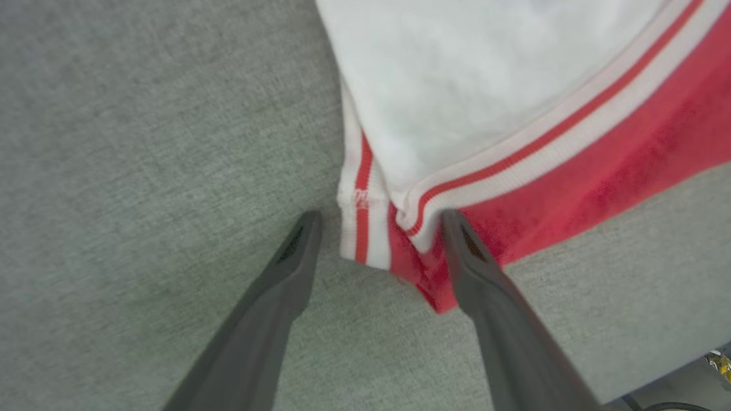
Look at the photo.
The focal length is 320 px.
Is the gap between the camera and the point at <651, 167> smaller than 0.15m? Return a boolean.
True
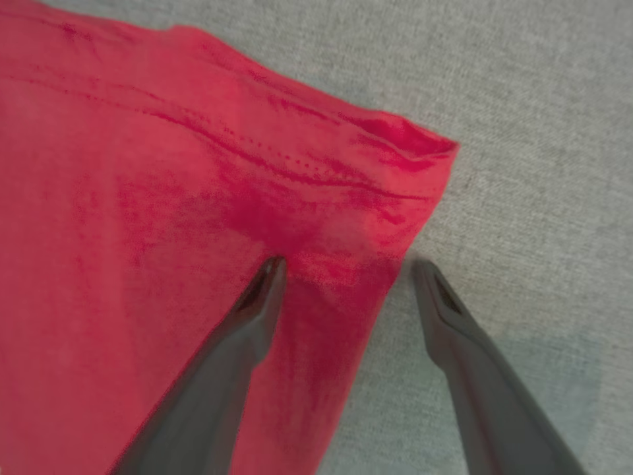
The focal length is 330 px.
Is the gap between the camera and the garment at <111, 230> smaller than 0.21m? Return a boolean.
True
